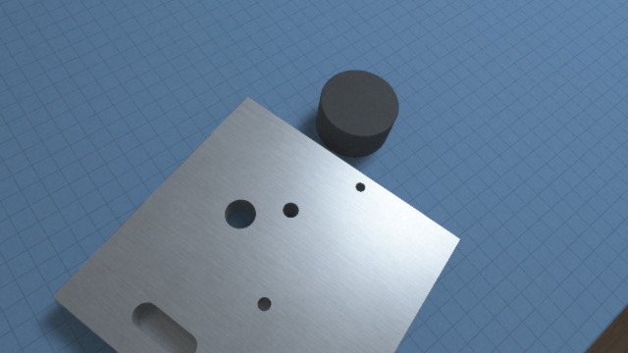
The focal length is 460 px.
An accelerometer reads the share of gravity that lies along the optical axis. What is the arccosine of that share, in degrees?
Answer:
26
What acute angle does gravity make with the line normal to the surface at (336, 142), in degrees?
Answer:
90
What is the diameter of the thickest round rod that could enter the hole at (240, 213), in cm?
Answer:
2
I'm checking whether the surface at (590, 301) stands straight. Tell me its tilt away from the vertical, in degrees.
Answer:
90
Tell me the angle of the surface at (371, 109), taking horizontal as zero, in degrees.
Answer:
0
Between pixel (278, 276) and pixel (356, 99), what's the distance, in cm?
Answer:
15
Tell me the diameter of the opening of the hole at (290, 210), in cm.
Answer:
1
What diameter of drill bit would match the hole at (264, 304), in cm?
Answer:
1
